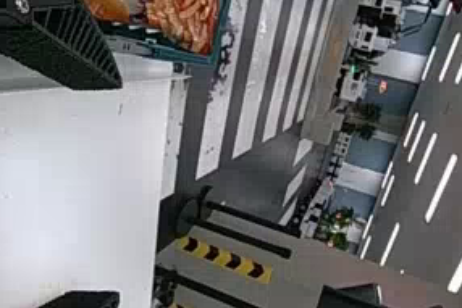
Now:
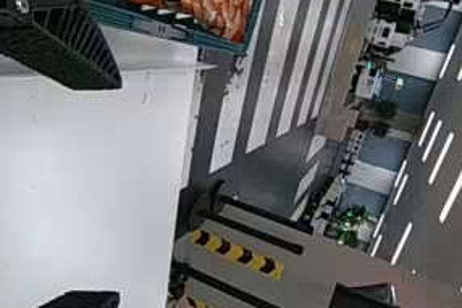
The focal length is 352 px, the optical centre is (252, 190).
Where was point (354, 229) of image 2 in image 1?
[343, 231]
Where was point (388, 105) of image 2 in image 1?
[373, 108]
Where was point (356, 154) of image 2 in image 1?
[343, 156]
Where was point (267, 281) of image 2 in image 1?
[255, 285]
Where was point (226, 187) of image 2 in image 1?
[213, 194]
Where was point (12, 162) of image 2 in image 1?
out of view
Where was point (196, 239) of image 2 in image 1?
[184, 246]
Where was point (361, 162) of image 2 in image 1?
[348, 164]
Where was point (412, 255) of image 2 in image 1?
[400, 256]
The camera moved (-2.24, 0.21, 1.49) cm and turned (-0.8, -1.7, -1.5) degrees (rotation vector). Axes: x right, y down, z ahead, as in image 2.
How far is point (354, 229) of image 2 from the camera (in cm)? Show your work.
Same point in image 1: (343, 231)
Lens distortion: small
Without the rotation = (343, 231) rotated by (0.8, 1.7, 1.5) degrees = (353, 229)
Shift in x = 353 - 354 = -1 px, too small to triangulate
Estimated depth: about 1120.6 cm
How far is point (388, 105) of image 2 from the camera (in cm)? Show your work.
Same point in image 1: (373, 108)
Lens distortion: small
Without the rotation = (373, 108) rotated by (0.8, 1.7, 1.5) degrees = (387, 105)
Shift in x = 387 - 388 = -1 px, too small to triangulate
Estimated depth: about 1400.0 cm
